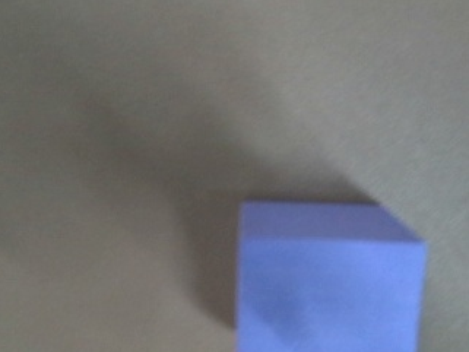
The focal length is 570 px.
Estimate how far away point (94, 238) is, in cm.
23.9
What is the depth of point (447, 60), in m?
0.222
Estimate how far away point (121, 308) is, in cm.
24.4
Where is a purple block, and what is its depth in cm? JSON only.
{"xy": [330, 272], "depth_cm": 18.1}
